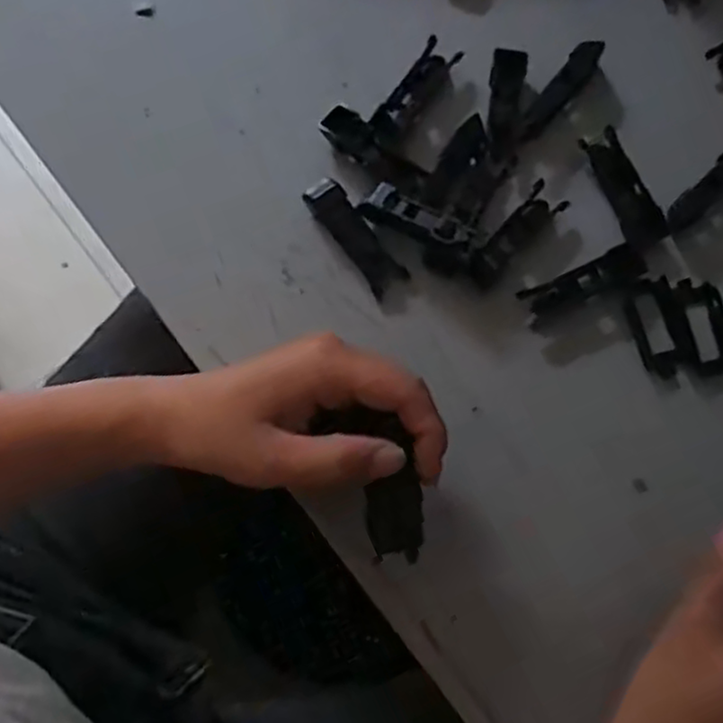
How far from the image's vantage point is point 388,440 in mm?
289

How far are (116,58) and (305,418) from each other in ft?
0.812

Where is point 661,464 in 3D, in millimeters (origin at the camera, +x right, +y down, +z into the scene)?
(149, 51, 352)

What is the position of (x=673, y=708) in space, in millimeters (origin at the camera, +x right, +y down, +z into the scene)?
(126, 139, 288)

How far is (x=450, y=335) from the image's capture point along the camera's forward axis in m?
0.362

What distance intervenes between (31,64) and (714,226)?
37.9 cm

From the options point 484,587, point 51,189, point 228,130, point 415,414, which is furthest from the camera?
point 51,189

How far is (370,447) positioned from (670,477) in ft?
0.535

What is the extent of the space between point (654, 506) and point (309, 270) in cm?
20.7

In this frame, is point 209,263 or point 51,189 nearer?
point 209,263

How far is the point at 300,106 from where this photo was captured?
1.243 ft

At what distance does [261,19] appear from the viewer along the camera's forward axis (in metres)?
0.388

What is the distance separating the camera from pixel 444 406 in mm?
357

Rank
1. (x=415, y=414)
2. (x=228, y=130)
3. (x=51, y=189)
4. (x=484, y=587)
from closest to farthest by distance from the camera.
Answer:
(x=415, y=414), (x=484, y=587), (x=228, y=130), (x=51, y=189)

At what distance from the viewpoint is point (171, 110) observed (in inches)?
15.30

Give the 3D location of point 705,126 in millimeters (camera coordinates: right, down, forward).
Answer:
(187, -128, 377)

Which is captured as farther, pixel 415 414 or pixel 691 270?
pixel 691 270

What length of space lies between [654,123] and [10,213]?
1.045 meters

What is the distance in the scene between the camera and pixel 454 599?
34.5 cm

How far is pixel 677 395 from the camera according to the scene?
14.08 inches

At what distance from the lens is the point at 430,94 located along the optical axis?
1.246ft

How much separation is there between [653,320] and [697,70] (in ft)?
0.485

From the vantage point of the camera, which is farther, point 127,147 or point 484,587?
point 127,147
